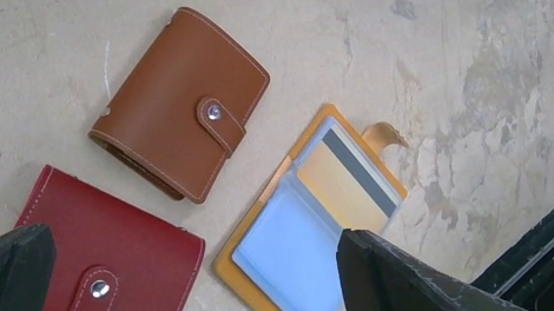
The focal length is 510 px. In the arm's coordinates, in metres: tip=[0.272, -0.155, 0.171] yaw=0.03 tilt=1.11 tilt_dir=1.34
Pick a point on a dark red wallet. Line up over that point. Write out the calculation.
Dark red wallet: at (127, 259)
Where the gripper would land: (85, 246)
Gap right in the image ≈ 0.024 m
Gap up in the image ≈ -0.007 m
Image right, in the arm's axes = (cos(yaw), sin(yaw)) = (cos(0.03), sin(0.03)) = (1.000, 0.030)
Image up, in the arm's axes = (-sin(yaw), cos(yaw)) = (-0.030, 1.000)
Move = gap right × image right + gap up × image up = 0.024 × (1.000, 0.030) + (-0.007) × (-0.030, 1.000) = (0.024, -0.006) m
New position = tip + move = (0.272, -0.155) + (0.024, -0.006) = (0.296, -0.161) m
Distance to move = √(0.024² + (-0.006)²) = 0.025 m
Already lined up (within 0.02 m)? 0.025 ≥ 0.02, so no
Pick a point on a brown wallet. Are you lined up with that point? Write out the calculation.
Brown wallet: at (170, 127)
Where the gripper would land: (85, 246)
Gap right in the image ≈ 0.046 m
Gap up in the image ≈ 0.071 m
Image right, in the arm's axes = (cos(yaw), sin(yaw)) = (cos(0.03), sin(0.03)) = (1.000, 0.030)
Image up, in the arm's axes = (-sin(yaw), cos(yaw)) = (-0.030, 1.000)
Move = gap right × image right + gap up × image up = 0.046 × (1.000, 0.030) + 0.071 × (-0.030, 1.000) = (0.044, 0.072) m
New position = tip + move = (0.272, -0.155) + (0.044, 0.072) = (0.316, -0.083) m
Distance to move = √(0.044² + 0.072²) = 0.084 m
Lined up (within 0.02 m)? 0.084 ≥ 0.02, so no
